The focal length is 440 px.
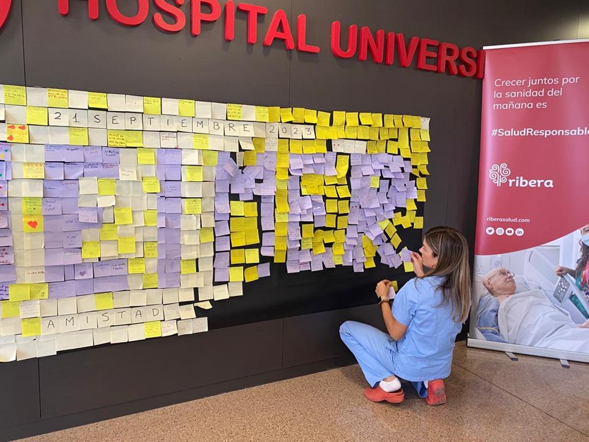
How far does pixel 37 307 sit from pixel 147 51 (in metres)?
1.35

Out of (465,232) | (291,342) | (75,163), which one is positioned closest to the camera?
(75,163)

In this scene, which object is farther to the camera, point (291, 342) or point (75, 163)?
point (291, 342)

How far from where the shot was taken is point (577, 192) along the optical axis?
9.87 ft

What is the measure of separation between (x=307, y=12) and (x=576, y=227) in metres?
2.32

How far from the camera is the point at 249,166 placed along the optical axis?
2473 millimetres

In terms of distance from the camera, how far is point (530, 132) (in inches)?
120

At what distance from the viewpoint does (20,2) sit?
6.27 feet

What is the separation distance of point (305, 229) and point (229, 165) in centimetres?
62

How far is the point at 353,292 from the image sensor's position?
293 cm

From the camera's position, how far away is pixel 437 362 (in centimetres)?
246

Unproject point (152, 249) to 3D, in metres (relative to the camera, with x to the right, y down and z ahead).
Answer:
(-0.75, 0.15, 2.30)

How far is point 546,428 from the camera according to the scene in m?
2.30

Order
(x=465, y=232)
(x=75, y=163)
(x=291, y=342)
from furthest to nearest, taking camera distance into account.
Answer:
(x=465, y=232), (x=291, y=342), (x=75, y=163)

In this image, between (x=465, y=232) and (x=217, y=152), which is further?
(x=465, y=232)

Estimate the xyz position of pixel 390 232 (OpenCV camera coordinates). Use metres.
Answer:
(0.66, 0.08, 2.99)

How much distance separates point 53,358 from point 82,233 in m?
0.64

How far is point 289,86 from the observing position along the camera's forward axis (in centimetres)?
253

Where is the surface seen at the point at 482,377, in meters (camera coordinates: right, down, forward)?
(1.23, 1.02, 2.84)

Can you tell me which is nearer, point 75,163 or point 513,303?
point 75,163

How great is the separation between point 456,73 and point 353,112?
900 millimetres

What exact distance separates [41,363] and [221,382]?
0.95 metres

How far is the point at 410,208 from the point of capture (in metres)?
3.04
